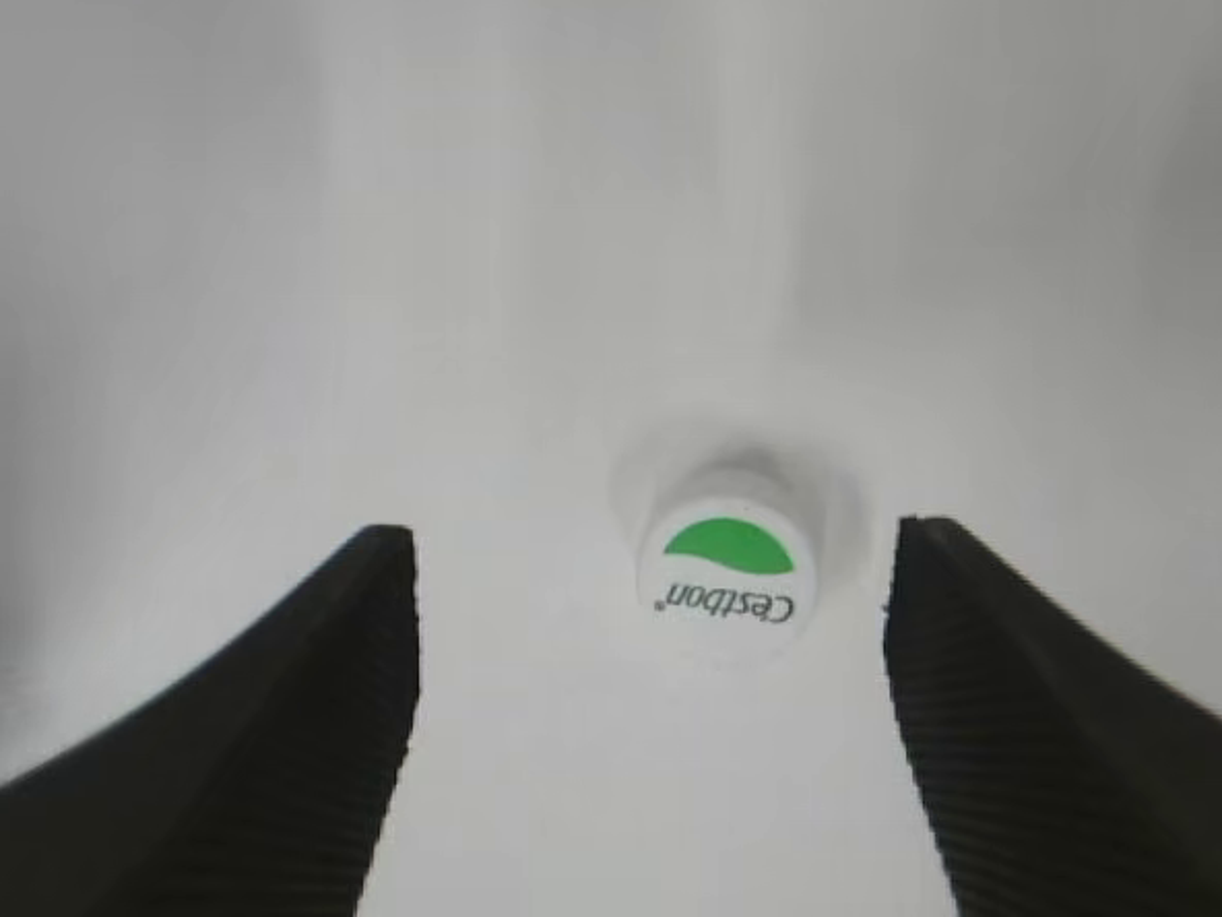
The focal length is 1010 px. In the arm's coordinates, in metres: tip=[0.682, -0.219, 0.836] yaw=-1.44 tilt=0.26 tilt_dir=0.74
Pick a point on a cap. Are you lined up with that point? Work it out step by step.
Cap: at (731, 558)
Going straight down, the gripper lands at: (691, 484)
Error right in the picture ≈ 0.006 m
Error up in the picture ≈ -0.012 m
Picture right, in the arm's axes = (cos(yaw), sin(yaw)) = (cos(-1.44), sin(-1.44)) = (0.130, -0.991)
Picture up, in the arm's axes = (-sin(yaw), cos(yaw)) = (0.991, 0.130)
Move = error right × picture right + error up × picture up = 0.006 × (0.130, -0.991) + (-0.012) × (0.991, 0.130) = (-0.011, -0.008) m
New position = tip + move = (0.682, -0.219) + (-0.011, -0.008) = (0.671, -0.227) m
Length of the move = √((-0.011)² + (-0.008)²) = 0.014 m
Lined up (within 0.02 m)? 0.014 < 0.02, so yes
